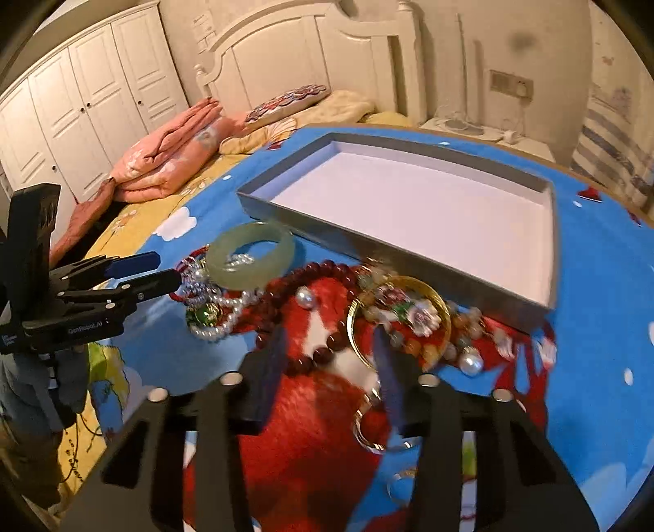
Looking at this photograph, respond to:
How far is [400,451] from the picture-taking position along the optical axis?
0.336ft

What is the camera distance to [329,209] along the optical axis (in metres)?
0.244

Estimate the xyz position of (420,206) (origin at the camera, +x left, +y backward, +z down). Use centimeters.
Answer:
(-8.7, -22.3, -6.1)

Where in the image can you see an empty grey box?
(548, 229)

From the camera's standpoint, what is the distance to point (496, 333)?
0.420ft

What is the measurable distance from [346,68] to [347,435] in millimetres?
1221

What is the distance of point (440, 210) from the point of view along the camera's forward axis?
0.214 meters

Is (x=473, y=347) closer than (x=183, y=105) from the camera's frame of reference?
Yes

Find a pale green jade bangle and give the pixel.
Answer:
[249, 262]

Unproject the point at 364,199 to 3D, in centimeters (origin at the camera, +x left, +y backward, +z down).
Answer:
(-3.6, -24.5, -7.2)

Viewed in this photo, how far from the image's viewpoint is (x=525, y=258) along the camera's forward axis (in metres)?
0.159

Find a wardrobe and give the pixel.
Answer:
(82,98)

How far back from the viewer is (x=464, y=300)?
5.74 inches

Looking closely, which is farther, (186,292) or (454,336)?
(186,292)

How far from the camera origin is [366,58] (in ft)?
2.501

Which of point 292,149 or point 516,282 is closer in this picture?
point 516,282

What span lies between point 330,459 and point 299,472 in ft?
0.062

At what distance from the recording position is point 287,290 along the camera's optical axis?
183 mm

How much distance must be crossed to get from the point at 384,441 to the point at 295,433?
0.160 feet

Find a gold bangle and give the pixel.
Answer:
(399, 315)

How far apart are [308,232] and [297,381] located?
122 mm
